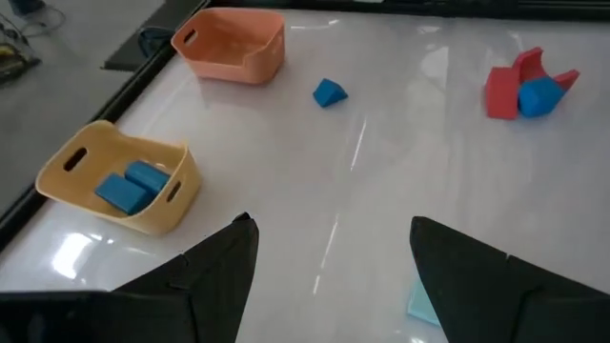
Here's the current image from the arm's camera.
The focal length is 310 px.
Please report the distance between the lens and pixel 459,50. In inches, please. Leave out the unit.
17.0
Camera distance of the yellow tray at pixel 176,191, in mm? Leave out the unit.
317
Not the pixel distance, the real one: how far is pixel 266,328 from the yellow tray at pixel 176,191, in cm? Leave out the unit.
16.1
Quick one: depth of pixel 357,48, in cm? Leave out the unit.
46.7
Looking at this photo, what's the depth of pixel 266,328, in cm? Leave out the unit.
26.6
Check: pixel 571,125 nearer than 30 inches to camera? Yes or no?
Yes.
